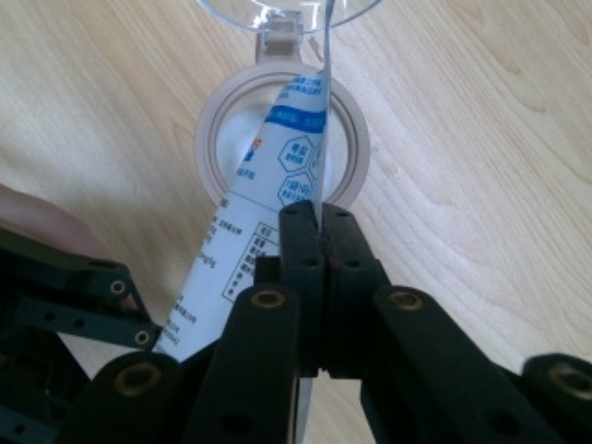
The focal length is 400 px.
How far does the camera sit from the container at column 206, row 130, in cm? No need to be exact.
18 cm
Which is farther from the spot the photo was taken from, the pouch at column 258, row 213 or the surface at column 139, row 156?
The surface at column 139, row 156
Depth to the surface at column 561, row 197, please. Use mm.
299 mm
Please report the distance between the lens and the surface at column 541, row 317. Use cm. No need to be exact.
30 cm
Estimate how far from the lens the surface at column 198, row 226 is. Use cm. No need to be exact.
27 cm
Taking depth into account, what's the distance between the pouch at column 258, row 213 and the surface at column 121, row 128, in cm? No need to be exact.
17 cm
